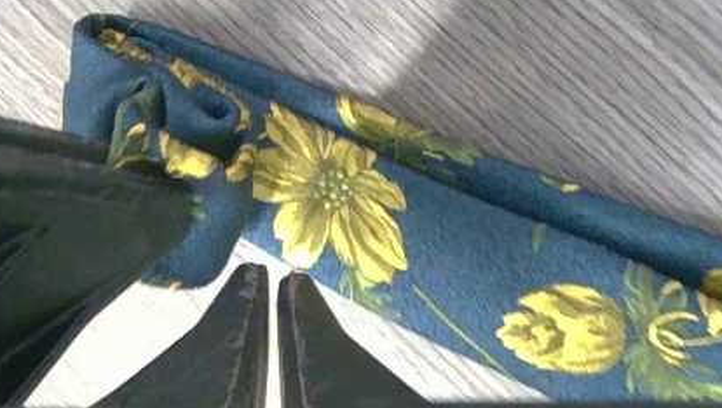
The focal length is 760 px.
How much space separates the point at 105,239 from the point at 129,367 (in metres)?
0.11

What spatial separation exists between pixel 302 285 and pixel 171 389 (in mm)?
52

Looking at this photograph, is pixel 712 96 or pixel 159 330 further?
pixel 159 330

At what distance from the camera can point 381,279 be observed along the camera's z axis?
0.17m

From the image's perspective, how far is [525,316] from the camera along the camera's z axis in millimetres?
159

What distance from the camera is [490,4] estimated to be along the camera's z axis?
150mm

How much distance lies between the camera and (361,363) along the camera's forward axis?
9.5 cm

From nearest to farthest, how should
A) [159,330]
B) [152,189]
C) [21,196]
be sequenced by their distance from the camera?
[21,196] → [152,189] → [159,330]

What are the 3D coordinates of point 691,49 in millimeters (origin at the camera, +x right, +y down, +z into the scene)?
(59, -28, 141)

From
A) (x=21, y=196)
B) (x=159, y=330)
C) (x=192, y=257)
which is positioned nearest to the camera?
(x=21, y=196)

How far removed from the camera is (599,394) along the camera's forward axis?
0.16m

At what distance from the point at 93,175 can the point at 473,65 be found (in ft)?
0.26

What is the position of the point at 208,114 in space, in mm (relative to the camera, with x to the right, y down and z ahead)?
(-32, -19, 154)

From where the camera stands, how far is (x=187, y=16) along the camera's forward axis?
174mm

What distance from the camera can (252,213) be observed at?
170 mm

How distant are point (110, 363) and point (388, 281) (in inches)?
4.34

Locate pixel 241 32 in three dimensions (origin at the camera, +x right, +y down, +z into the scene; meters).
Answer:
(-0.028, -0.039, 0.171)

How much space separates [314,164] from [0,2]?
100 millimetres

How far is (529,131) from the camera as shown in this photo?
6.19 inches

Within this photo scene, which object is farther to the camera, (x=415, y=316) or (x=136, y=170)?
(x=415, y=316)

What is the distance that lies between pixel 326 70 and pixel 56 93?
0.264ft

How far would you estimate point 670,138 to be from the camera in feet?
0.49

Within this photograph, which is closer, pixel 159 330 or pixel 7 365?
pixel 7 365
